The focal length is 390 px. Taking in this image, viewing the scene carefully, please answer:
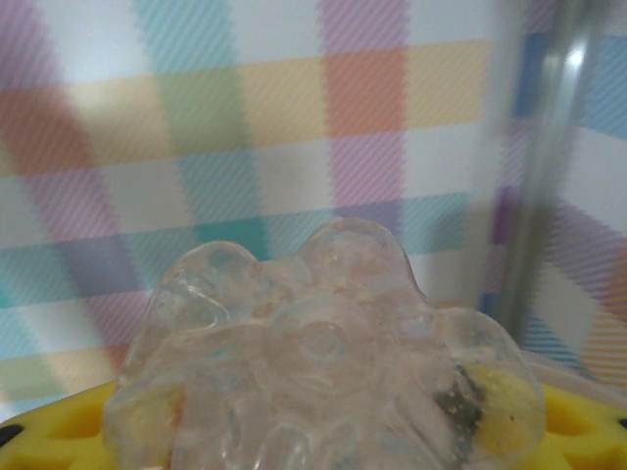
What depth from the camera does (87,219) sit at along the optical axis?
18.03 inches

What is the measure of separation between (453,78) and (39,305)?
0.59 meters

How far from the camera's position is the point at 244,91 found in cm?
40.4

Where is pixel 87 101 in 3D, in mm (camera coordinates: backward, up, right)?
(-394, 140, -228)

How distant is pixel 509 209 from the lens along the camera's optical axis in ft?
1.66

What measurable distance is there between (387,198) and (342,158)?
0.08 m

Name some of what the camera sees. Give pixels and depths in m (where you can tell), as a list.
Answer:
- back wall (294, 117): 0.423 m
- clear crushed bottle (323, 357)
- metal corner post (549, 166): 0.453 m

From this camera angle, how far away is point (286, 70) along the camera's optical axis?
1.305 ft

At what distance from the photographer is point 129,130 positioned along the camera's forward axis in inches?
16.24

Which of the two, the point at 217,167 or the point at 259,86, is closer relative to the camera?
the point at 259,86

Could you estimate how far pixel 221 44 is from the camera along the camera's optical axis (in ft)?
1.25

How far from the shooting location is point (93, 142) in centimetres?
41.5

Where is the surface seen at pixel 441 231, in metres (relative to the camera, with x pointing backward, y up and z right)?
(-0.514, 0.006, 0.177)

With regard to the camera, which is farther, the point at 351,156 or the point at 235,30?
the point at 351,156

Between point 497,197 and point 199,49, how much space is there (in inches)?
15.58

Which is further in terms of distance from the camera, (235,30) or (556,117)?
(556,117)

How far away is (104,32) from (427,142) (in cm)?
35.7

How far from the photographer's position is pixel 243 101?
0.41 meters
